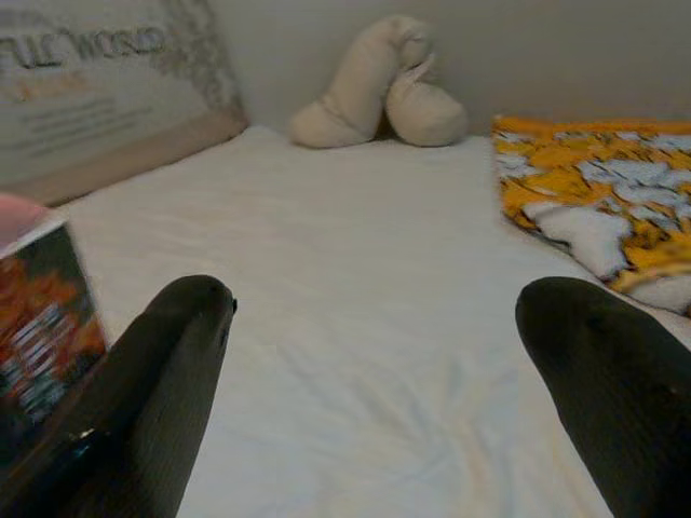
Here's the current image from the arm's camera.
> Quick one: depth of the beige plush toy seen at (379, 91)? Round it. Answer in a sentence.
It's roughly 108 cm from the lens.
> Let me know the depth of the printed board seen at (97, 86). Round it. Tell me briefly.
Around 94 cm.
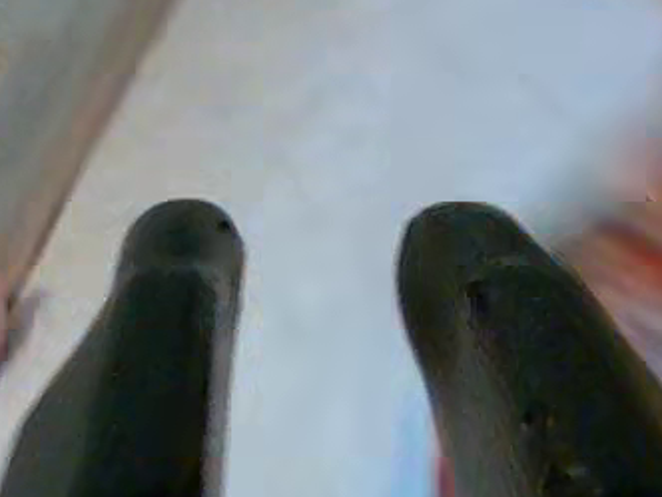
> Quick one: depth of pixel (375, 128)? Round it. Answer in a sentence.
It's roughly 42 cm from the lens.
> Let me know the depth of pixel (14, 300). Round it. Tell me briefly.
Around 103 cm.
